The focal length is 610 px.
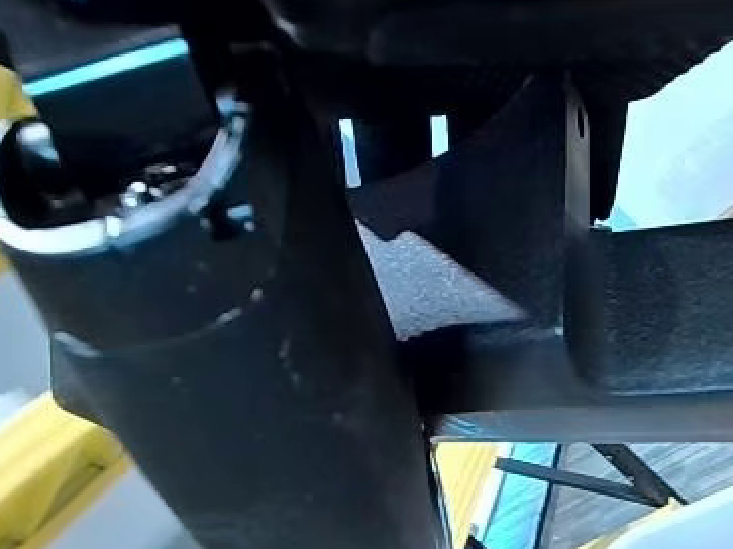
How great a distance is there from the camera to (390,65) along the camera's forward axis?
6.5cm

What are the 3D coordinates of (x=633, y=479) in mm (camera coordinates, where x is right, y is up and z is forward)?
(437, -335, 942)

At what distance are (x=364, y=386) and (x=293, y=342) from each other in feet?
0.037

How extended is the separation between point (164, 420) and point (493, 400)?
0.038 meters

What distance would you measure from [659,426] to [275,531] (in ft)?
0.156

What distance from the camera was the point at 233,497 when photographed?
0.222 ft

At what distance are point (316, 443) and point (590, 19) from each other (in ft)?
0.167

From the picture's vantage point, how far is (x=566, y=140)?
80mm

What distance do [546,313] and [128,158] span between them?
0.047 metres

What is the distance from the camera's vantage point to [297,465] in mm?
67

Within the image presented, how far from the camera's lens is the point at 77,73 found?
55 millimetres

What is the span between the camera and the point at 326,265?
63 mm

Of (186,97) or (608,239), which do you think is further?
(608,239)

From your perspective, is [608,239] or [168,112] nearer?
[168,112]

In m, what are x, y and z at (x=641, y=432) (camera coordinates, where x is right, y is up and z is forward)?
(0.034, -0.019, 0.070)

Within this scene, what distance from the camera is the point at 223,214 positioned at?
0.178ft

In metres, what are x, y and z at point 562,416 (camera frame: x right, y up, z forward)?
(0.024, -0.017, 0.071)

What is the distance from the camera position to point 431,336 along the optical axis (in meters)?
0.075

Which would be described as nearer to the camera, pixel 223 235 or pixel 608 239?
pixel 223 235

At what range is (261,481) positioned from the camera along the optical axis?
6.7 centimetres

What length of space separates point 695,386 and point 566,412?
0.049ft
